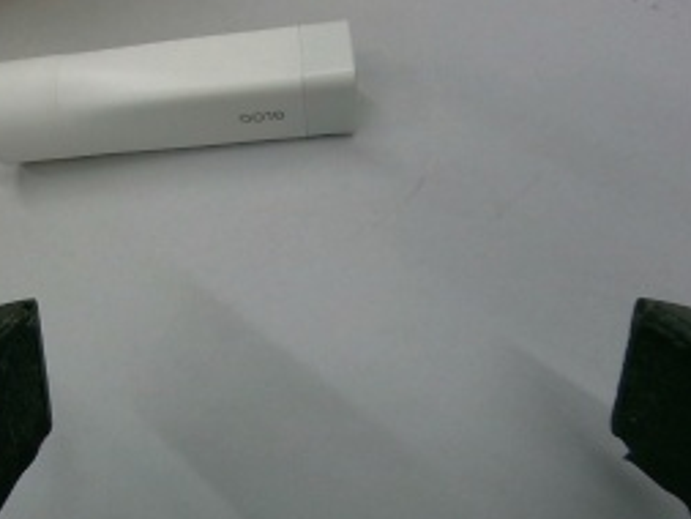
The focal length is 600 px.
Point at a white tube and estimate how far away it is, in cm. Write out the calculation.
Position in the image: (244, 86)
Edges: (158, 44), (167, 144)
Apparent span = √((167 - 158)² + (144 - 44)²) = 100 px
True span ≈ 2.2 cm
Distance = focal length · true span / apparent span = 600 · 2.2 / 100 = 13.2 cm
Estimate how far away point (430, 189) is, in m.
0.133
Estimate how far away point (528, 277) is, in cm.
12.0
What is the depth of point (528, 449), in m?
0.105
